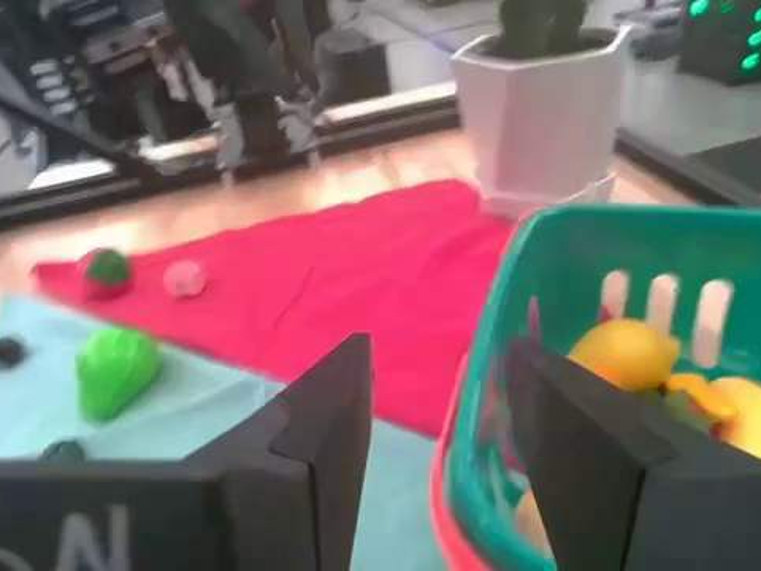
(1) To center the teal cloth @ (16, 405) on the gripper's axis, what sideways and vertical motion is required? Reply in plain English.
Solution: 27.5cm to the left and 15.2cm down to line up with the teal cloth.
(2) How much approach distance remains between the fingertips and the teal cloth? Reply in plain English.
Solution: Still 21.0cm.
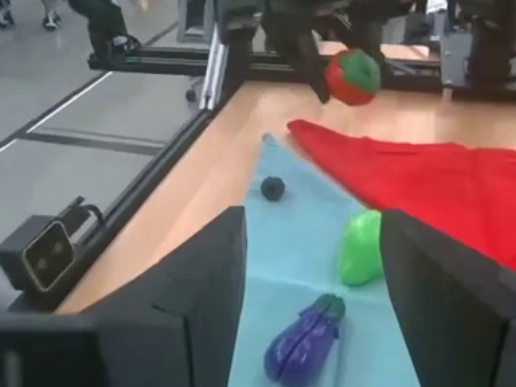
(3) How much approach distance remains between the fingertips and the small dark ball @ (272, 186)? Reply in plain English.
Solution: Still 30.1cm.
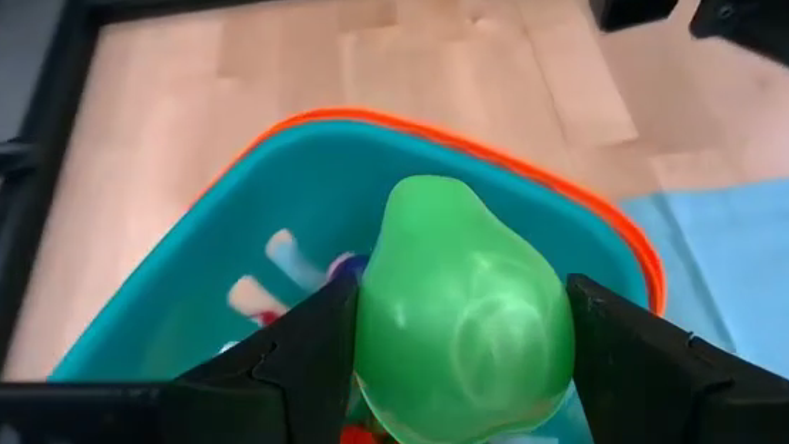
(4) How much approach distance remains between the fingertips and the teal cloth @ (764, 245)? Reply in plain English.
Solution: Still 13.6cm.
